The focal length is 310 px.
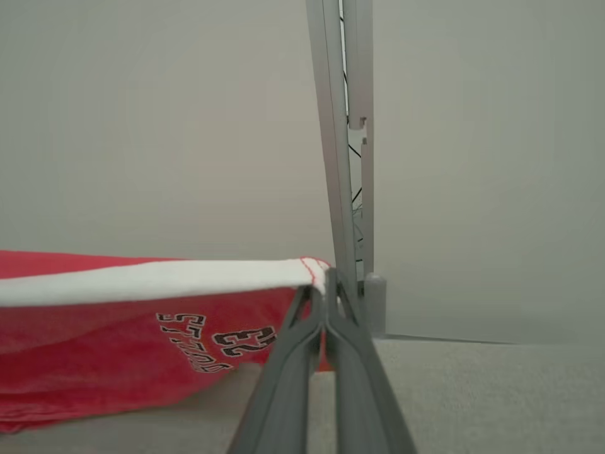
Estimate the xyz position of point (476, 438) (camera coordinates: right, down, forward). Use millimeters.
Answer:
(109, 133, 178)

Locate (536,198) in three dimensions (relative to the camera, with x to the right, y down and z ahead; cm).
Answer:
(31.9, -3.9, 40.8)

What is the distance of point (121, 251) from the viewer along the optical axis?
0.67 metres

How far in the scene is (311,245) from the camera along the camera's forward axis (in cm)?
54.1

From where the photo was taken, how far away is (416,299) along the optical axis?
52.3 cm

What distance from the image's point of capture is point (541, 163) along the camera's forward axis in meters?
0.39

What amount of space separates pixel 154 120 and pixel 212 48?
15.0 centimetres

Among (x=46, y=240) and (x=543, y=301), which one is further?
(x=46, y=240)

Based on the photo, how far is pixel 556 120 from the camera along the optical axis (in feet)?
1.17

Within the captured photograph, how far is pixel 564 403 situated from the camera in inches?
7.46

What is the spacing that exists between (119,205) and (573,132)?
71.7 centimetres

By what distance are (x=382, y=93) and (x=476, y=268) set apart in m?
0.31

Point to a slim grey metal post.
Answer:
(338, 158)

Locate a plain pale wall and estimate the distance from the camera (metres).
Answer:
[106, 127], 0.523 metres

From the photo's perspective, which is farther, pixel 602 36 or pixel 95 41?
pixel 95 41

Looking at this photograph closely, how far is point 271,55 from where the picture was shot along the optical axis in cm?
40.6

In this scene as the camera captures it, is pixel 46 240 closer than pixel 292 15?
No

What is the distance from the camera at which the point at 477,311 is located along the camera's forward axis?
514 millimetres

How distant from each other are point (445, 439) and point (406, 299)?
355 mm
